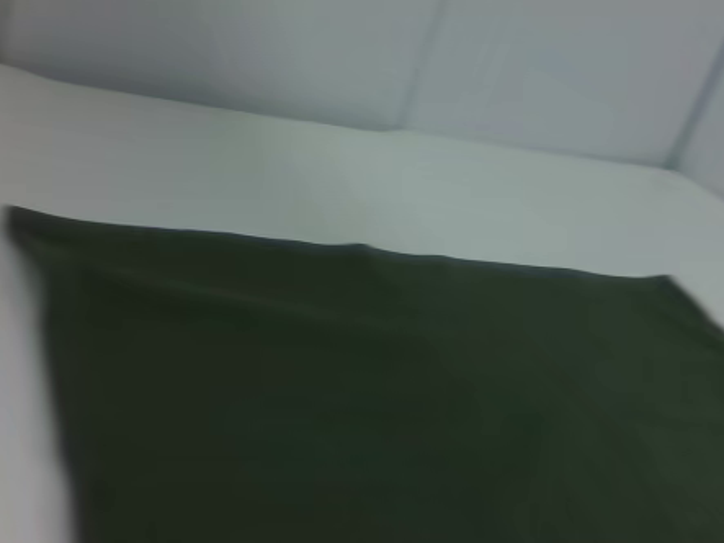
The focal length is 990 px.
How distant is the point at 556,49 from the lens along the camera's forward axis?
3.250ft

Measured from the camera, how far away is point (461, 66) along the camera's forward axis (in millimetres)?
960

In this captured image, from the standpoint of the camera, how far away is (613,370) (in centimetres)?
62.7

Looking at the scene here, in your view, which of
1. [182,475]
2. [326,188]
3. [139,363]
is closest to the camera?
[182,475]

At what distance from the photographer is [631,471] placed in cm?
52.1

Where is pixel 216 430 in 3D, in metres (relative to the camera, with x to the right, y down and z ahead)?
(-0.065, 0.072, 0.443)

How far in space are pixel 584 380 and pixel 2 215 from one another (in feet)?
1.17

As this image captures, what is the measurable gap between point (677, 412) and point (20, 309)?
1.237 ft

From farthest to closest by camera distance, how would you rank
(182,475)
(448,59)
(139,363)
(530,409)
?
(448,59) > (530,409) > (139,363) > (182,475)

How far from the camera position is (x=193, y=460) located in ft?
1.38

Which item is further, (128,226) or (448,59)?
(448,59)

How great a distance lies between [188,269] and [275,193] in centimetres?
16.8

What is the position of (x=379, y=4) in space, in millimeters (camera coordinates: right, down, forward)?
(15, -236, 896)

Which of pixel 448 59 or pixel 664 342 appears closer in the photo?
pixel 664 342

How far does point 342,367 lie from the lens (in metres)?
0.53

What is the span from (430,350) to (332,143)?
353 millimetres

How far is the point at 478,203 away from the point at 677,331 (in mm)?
204

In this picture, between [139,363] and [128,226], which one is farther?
[128,226]

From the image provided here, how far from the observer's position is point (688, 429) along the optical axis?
585mm

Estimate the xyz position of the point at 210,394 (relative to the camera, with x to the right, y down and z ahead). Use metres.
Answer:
(-0.072, 0.059, 0.467)

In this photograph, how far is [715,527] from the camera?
0.50m

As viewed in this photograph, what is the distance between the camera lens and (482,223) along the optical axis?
0.81 meters

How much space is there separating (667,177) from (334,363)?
0.69 m
